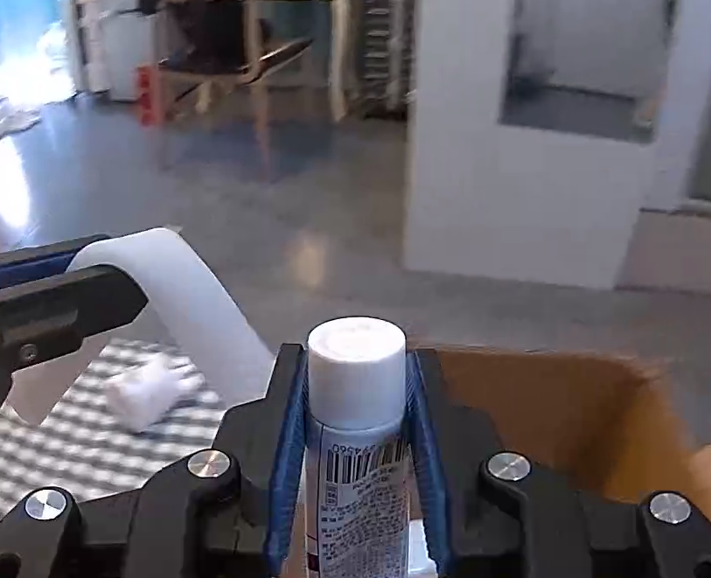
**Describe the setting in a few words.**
Indoor room with a shiny grey floor

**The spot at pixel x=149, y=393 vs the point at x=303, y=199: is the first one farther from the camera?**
no

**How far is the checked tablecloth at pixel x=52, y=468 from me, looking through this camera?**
Depth: 0.38 m.

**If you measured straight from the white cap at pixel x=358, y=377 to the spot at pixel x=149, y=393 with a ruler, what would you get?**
approx 0.35 m

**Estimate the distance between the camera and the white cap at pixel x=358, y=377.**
About 0.11 m.

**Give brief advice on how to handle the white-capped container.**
Grip its sides firmly and keep it upright

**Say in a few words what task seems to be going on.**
Moving a held bottle or can, perhaps into or out of a box

